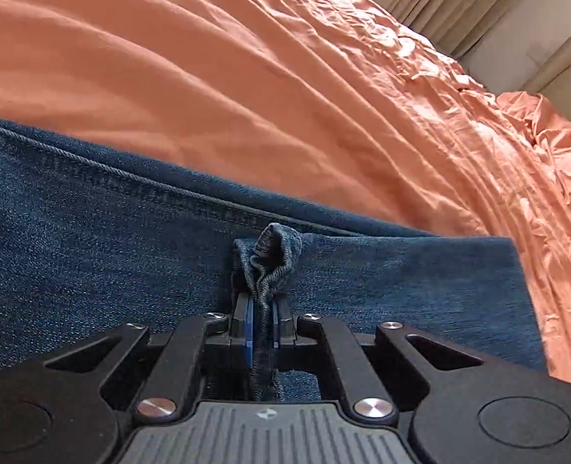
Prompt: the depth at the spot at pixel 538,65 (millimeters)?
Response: Somewhere near 1190 millimeters.

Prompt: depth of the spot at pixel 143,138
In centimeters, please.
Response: About 16.9 centimeters from the camera.

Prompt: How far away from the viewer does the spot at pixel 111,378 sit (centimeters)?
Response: The camera is 6.8 centimeters from the spot at pixel 111,378.

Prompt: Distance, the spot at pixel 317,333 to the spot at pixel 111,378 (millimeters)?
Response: approx 57 millimeters

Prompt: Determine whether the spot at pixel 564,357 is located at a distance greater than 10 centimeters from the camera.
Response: Yes.

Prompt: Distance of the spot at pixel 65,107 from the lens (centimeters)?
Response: Roughly 14.9 centimeters from the viewpoint.

